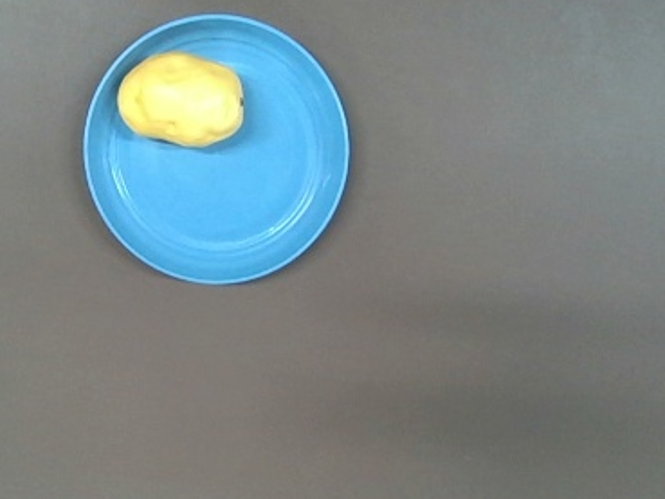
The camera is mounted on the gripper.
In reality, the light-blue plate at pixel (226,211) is 20.0cm wide.
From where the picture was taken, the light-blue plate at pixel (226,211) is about 55.4cm away.
